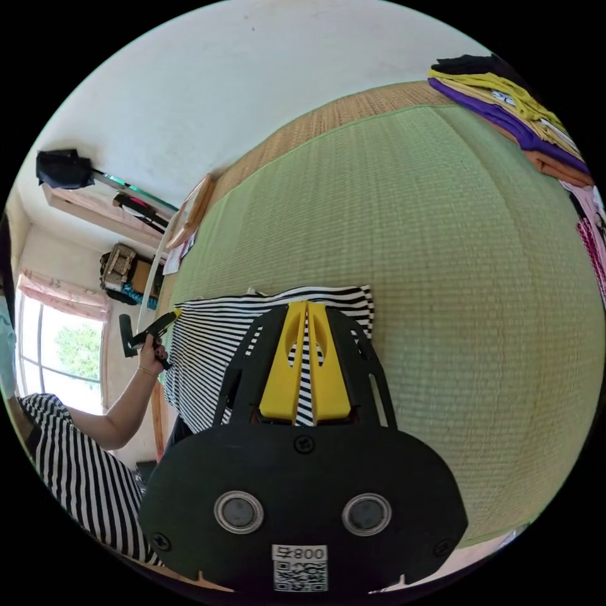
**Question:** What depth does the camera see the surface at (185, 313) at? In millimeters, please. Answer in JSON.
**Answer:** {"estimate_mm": 536}

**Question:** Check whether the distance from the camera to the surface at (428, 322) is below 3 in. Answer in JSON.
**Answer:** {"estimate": false}

